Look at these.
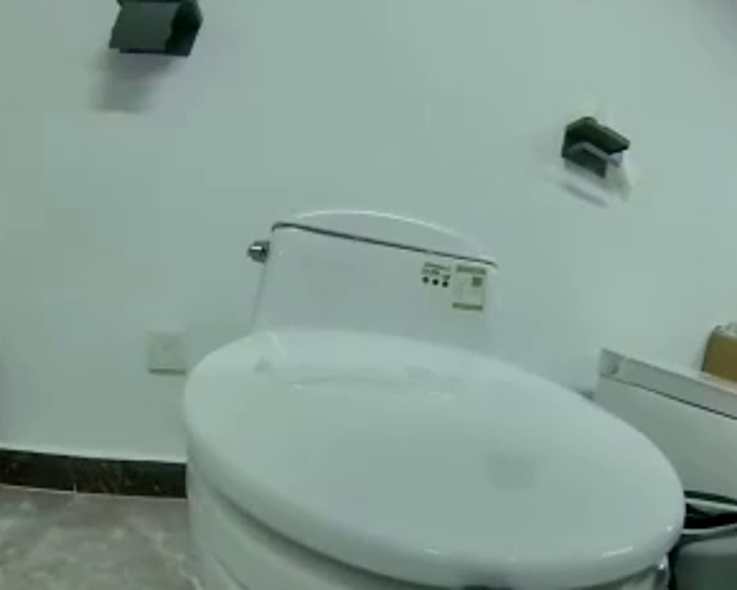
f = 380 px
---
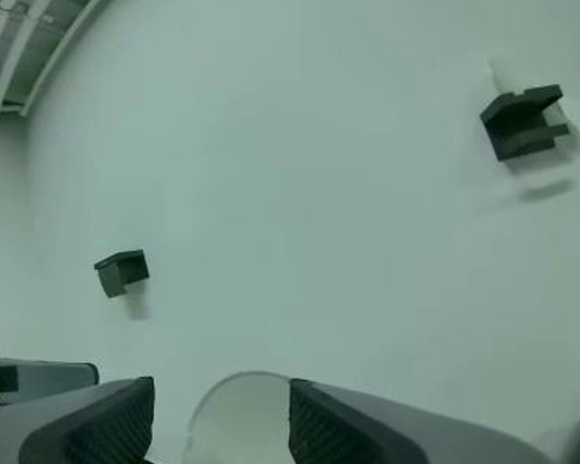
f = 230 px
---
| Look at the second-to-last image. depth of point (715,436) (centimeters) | 51.2 |
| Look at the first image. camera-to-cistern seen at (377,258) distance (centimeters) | 62.5 |
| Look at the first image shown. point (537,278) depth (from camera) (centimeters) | 100.8 |
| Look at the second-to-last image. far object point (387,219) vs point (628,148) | point (628,148) |
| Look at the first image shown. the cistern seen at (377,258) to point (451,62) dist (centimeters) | 67.1 |
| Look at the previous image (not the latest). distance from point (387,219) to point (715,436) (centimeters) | 75.1 |
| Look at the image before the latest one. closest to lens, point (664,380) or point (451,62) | point (664,380) |
